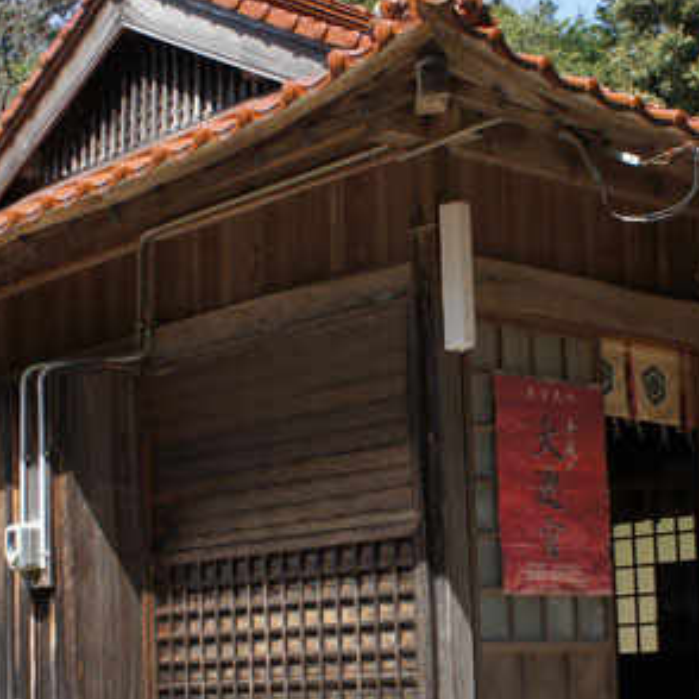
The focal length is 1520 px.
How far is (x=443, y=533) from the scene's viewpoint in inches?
274

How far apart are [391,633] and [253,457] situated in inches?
50.5

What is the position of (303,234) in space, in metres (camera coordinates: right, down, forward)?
(-0.24, -0.60, 7.94)

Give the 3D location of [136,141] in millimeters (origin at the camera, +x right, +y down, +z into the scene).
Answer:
(-1359, -1325, 9709)

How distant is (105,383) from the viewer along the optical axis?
8.32 m

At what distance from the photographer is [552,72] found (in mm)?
6070

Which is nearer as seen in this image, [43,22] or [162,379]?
[162,379]

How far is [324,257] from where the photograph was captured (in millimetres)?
7809

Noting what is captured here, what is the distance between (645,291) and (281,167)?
2.17 metres

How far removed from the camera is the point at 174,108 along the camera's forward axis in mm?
9445

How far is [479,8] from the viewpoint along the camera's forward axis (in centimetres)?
569

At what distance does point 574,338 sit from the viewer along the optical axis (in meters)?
7.93

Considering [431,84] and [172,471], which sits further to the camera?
[172,471]

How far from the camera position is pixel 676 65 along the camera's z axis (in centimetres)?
3115

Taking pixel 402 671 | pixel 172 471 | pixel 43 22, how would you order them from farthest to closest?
1. pixel 43 22
2. pixel 172 471
3. pixel 402 671

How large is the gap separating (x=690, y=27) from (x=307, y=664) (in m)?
27.0

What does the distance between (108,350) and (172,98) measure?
5.59 feet

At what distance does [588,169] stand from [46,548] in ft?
11.6

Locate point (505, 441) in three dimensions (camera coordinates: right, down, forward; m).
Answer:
(0.74, 0.44, 7.33)

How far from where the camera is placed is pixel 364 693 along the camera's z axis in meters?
7.19

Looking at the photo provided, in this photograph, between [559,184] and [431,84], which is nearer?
[431,84]

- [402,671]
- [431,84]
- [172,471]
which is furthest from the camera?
[172,471]

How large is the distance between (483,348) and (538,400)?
0.41 metres
